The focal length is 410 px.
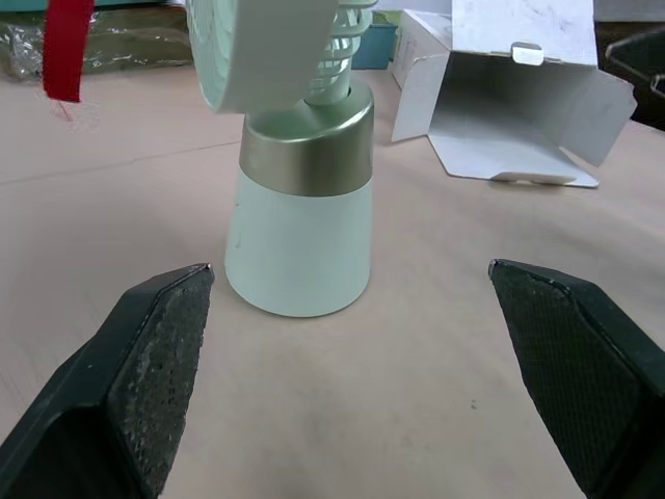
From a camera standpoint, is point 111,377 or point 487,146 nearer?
point 111,377

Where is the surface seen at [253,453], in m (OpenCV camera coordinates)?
(-0.028, 0.071, 0.139)

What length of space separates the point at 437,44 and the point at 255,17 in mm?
370

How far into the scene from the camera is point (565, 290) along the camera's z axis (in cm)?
7.4

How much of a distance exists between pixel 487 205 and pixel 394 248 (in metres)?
0.116

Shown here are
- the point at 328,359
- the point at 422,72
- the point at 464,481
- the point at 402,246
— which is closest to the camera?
the point at 464,481

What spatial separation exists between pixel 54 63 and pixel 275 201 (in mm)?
87

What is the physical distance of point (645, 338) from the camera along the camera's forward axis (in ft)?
0.207

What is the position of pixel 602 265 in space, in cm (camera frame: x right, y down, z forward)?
(18.5, 1.2, 27.7)

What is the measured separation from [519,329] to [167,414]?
74 millimetres

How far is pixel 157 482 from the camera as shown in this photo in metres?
0.065

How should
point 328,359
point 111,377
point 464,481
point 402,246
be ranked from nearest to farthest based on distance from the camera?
point 111,377 → point 464,481 → point 328,359 → point 402,246

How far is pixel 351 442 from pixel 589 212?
0.990 feet

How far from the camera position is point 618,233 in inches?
12.52

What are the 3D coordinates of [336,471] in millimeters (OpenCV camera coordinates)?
(1, 77, 139)

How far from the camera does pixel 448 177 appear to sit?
1.158 ft

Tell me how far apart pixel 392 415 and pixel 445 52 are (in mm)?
343

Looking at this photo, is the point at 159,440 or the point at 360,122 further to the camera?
the point at 360,122

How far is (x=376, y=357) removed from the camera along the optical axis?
183 millimetres

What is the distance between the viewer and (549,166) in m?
0.398

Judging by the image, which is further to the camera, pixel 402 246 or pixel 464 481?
pixel 402 246

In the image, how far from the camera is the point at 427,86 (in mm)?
382

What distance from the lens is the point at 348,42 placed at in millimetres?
130
